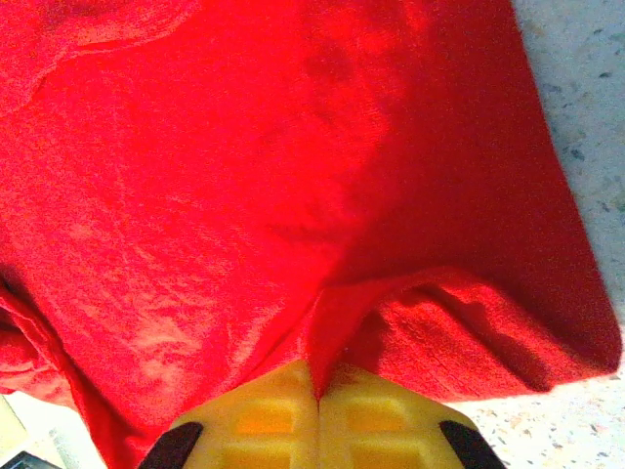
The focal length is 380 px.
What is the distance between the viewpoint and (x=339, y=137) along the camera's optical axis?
0.100m

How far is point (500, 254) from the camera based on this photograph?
8.9 centimetres

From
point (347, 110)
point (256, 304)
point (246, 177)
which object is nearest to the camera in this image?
point (347, 110)

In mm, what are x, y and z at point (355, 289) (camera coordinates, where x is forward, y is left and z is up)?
(110, -12, -15)

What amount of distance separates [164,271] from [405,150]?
0.123m

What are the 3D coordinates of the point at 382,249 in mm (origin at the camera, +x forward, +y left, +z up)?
(104, -18, -3)

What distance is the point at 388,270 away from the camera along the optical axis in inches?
4.13

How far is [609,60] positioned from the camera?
0.219 feet

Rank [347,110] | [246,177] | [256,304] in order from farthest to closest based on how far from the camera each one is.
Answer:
[256,304], [246,177], [347,110]

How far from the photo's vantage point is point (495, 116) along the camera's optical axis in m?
0.079

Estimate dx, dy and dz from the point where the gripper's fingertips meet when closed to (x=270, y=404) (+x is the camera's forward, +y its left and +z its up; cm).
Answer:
(-2.2, 1.0, 0.4)

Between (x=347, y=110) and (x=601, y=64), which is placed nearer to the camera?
(x=601, y=64)

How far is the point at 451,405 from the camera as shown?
114 millimetres

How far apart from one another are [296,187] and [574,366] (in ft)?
0.275

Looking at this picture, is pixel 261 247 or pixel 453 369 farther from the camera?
pixel 261 247

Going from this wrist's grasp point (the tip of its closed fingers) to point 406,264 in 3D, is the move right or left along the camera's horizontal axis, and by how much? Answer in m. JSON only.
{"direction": "right", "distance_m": 0.023}

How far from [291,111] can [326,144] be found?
0.045 feet

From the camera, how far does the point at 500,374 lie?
0.099m

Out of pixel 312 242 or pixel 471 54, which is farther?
pixel 312 242

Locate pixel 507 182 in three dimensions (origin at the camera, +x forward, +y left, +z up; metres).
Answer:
(0.082, -0.042, 0.012)

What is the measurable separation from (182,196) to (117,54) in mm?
53

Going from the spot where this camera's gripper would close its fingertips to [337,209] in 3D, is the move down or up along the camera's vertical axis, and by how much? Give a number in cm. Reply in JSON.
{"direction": "up", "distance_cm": 4.3}

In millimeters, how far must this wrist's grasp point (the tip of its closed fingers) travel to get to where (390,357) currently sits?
27

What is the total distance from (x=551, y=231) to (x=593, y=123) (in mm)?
23

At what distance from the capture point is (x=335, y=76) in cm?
9.5

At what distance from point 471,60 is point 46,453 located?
2.368 feet

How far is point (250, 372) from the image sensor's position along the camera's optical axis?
163 mm
